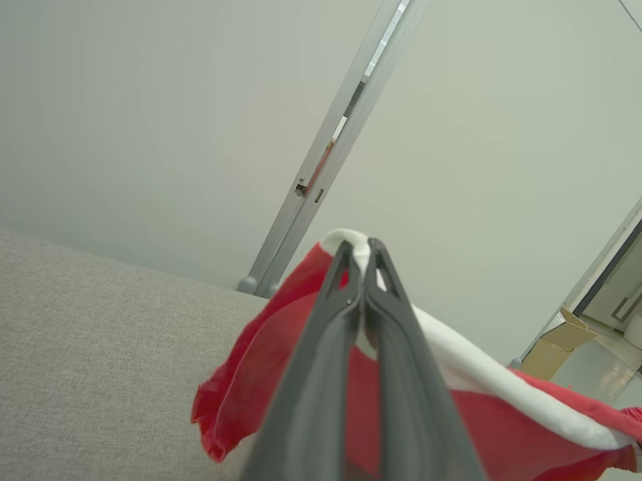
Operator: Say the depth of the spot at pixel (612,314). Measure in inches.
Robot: approximately 133.4 in
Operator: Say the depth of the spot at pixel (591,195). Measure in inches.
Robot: approximately 35.3 in
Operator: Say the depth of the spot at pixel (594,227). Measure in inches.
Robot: approximately 37.6 in
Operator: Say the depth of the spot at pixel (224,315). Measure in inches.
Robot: approximately 16.4 in
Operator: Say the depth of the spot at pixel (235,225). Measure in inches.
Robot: approximately 28.8 in
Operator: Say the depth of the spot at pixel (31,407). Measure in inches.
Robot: approximately 9.2 in
